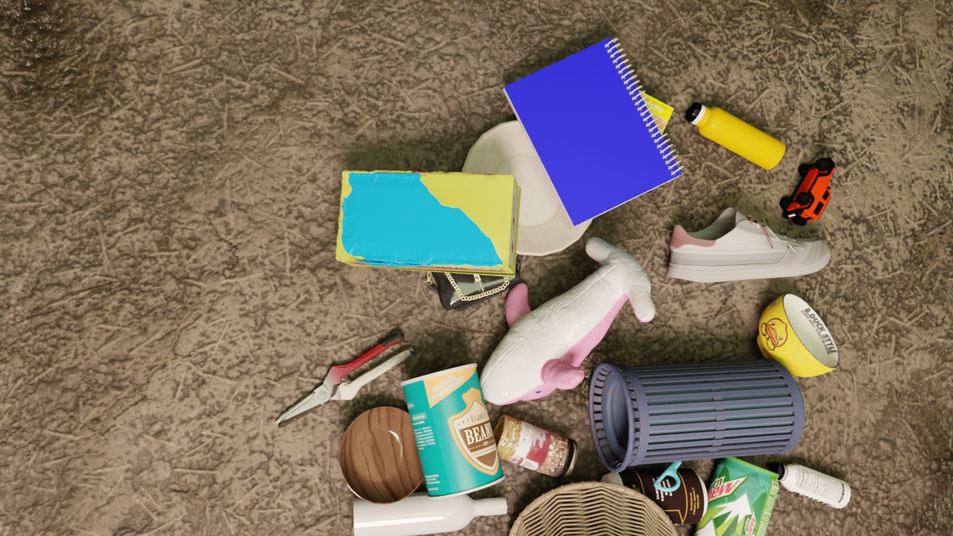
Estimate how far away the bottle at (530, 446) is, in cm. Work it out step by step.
Endpoints: (493, 432), (576, 463)
True span ≈ 11.7 cm
Span in the image = √((576 − 493)² + (463 − 432)²) = 89 px
Focal length ≈ 680 px
Distance from the camera = focal length × true span / span in the image = 680 × 11.7 / 89 = 89.4 cm
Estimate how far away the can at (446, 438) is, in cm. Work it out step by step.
Endpoints: (437, 371), (467, 494)
True span ≈ 15.8 cm
Span in the image = √((467 − 437)² + (494 − 371)²) = 127 px
Distance from the camera = focal length × true span / span in the image = 680 × 15.8 / 127 = 84.6 cm
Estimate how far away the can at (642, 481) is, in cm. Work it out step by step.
Endpoints: (612, 472), (697, 523)
True span ≈ 13.4 cm
Span in the image = √((697 − 612)² + (523 − 472)²) = 99 px
Distance from the camera = focal length × true span / span in the image = 680 × 13.4 / 99 = 92.0 cm
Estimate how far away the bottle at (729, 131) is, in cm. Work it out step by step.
Endpoints: (688, 109), (781, 159)
True span ≈ 15.2 cm
Span in the image = √((781 − 688)² + (159 − 109)²) = 106 px
Distance from the camera = focal length × true span / span in the image = 680 × 15.2 / 106 = 97.5 cm
